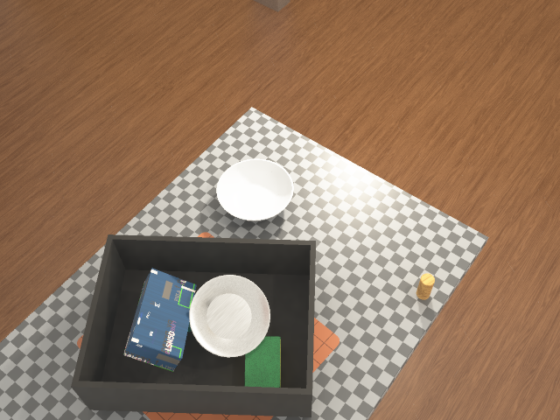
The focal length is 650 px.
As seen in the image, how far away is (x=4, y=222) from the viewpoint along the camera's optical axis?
225.2 centimetres

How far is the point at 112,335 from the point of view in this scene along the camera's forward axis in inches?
49.56

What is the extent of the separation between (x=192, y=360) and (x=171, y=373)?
44mm

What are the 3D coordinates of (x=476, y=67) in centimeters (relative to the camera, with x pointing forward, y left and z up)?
(264.5, -81.2, 58.8)

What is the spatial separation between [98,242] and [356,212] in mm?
1107

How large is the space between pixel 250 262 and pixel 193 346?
0.197 metres

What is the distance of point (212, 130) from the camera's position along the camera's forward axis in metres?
2.475

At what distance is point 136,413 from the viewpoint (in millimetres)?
1173

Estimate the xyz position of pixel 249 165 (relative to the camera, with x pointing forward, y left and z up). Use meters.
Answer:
(1.456, 0.068, 0.099)

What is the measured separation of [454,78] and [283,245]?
1662mm

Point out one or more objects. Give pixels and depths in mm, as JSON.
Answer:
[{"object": "sponge", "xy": [264, 364], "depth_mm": 1176}, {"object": "cylinder", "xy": [425, 286], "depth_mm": 1244}, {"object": "box", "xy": [161, 320], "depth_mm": 1143}, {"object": "bowl", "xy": [255, 190], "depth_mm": 1451}]

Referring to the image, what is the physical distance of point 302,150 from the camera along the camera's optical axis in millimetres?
1521

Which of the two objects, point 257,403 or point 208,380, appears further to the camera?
point 208,380

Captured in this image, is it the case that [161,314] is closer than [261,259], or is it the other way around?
[161,314]

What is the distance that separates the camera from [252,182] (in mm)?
1462

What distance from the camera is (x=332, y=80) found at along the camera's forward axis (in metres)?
2.617

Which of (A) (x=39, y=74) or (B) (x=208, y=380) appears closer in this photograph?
(B) (x=208, y=380)

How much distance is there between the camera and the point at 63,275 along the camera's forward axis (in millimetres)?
2127
